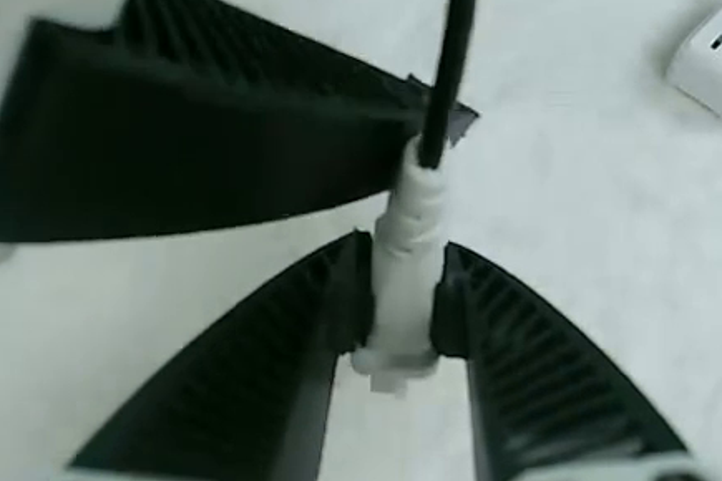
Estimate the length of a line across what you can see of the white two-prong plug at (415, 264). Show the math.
Physical size ≈ 1.2 cm
Edge pixels: (371, 260), (442, 267)
Size in pixels = √((442 - 371)² + (267 - 260)²) = 71 px
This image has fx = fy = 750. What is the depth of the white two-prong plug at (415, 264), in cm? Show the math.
Depth = focal length × physical size / size in pixels = 750 × 1.2 / 71 = 12.7 cm
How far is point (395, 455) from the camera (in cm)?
20.8
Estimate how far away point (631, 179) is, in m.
0.24
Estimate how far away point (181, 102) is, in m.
0.08
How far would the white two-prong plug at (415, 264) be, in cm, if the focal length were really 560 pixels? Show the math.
Depth = focal length × physical size / size in pixels = 560 × 1.2 / 71 = 9.5 cm
